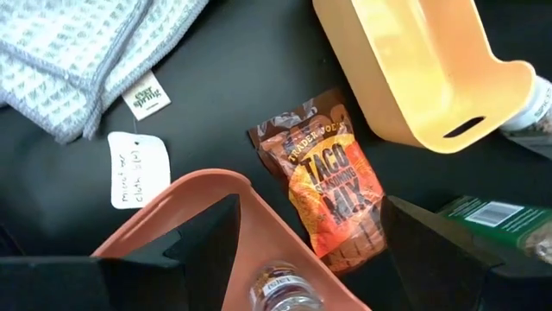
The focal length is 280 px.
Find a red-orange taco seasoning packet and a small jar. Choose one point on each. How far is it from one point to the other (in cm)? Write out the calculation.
Red-orange taco seasoning packet: at (332, 203), depth ≈ 20.1 cm
Small jar: at (276, 289), depth ≈ 17.0 cm
Offset across the image ≈ 6.2 cm
Depth offset = 20.1 - 17.0 = 3.1 cm
Total distance = √(offset across the image² + depth offset²) = √(6.2² + 3.1²) = 6.9 cm
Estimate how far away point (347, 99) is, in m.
0.22
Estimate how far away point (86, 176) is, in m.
0.18
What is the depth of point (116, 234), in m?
0.13
